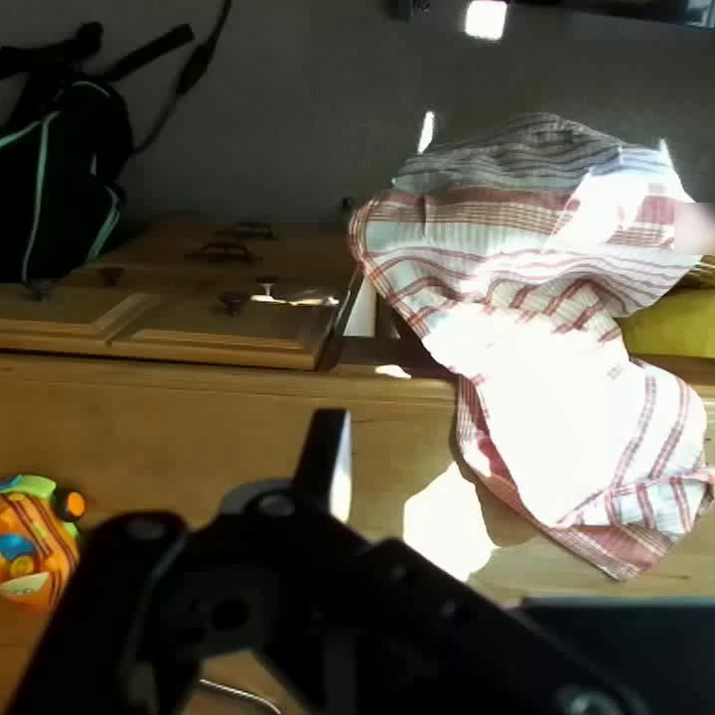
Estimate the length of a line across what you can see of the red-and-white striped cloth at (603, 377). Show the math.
Physical span ≈ 37.2 cm
Opposite edges: (476, 140), (686, 532)
Span in the image = √((686 - 476)² + (532 - 140)²) = 445 px
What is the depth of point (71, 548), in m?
0.666
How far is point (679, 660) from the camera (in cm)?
8.6
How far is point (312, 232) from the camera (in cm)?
123.3
